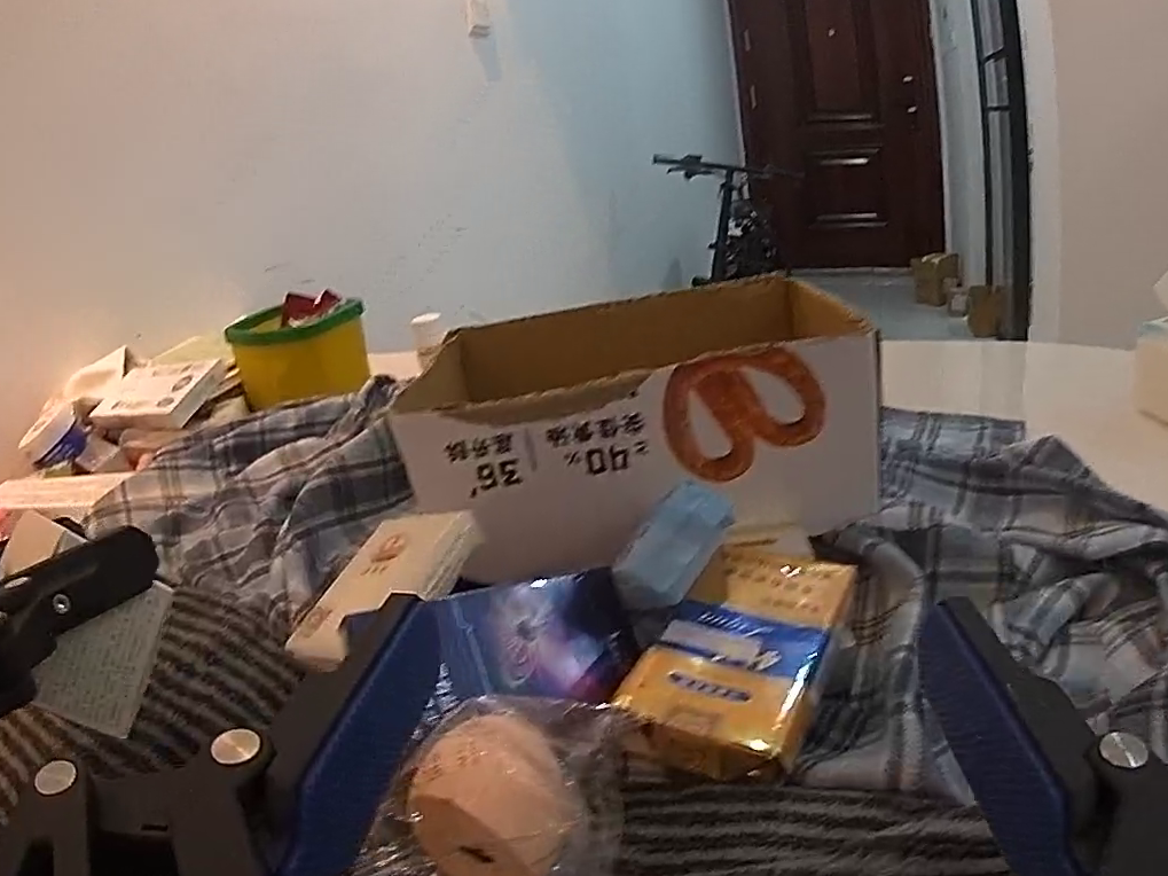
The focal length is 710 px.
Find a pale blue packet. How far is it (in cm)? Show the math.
Position in the image: (676, 548)
Edge pixels: (641, 528), (702, 572)
Apparent span = √((702 − 641)² + (572 − 528)²) = 75 px
Physical span ≈ 2.5 cm
Distance = focal length × physical span / apparent span = 710 × 2.5 / 75 = 23.7 cm
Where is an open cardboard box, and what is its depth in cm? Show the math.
Position in the image: (642, 416)
Edge pixels: (403, 466), (879, 389)
Apparent span = √((879 − 403)² + (466 − 389)²) = 482 px
Physical span ≈ 20.7 cm
Distance = focal length × physical span / apparent span = 710 × 20.7 / 482 = 30.5 cm
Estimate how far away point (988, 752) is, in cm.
8.1
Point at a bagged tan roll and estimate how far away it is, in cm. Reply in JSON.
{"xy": [487, 800], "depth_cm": 14.0}
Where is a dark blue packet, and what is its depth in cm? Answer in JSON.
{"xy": [527, 634], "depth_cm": 21.9}
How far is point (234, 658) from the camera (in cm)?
21.1
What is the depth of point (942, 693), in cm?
9.8
